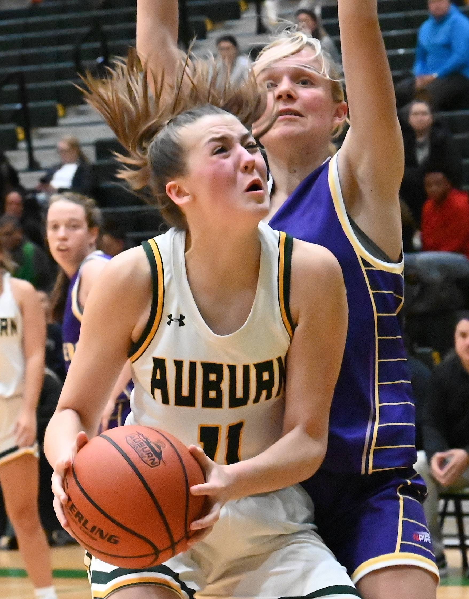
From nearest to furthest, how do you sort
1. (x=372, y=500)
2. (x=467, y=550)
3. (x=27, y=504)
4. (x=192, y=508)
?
(x=192, y=508) < (x=372, y=500) < (x=27, y=504) < (x=467, y=550)

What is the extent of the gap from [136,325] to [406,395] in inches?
33.9

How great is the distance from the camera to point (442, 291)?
12836 millimetres

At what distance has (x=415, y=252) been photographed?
14.6 meters

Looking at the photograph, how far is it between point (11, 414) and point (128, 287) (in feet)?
20.9

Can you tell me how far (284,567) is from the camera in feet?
15.2

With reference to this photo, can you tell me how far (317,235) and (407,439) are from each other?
0.58 metres

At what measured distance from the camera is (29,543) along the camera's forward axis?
32.3ft

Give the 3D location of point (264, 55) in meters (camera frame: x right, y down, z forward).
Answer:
(0.08, -0.69, 5.76)

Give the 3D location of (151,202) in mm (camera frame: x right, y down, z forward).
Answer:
(-228, -266, 5551)

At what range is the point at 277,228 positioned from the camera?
5.42 meters

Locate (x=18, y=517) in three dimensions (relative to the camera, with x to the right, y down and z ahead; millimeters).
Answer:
(-1044, 1055, 9789)

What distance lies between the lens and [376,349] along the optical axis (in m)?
5.09

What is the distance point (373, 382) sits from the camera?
506 centimetres

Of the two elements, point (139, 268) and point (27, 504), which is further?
point (27, 504)

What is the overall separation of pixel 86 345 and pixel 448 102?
13152 mm

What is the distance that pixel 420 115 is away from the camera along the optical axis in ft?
50.4

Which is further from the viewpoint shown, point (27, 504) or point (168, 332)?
point (27, 504)

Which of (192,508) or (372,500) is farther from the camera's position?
(372,500)

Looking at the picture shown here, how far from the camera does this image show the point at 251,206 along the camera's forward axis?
4535 millimetres

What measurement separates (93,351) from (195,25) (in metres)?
18.4

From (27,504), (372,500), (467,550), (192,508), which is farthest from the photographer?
(467,550)

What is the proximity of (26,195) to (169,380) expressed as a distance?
14241 mm
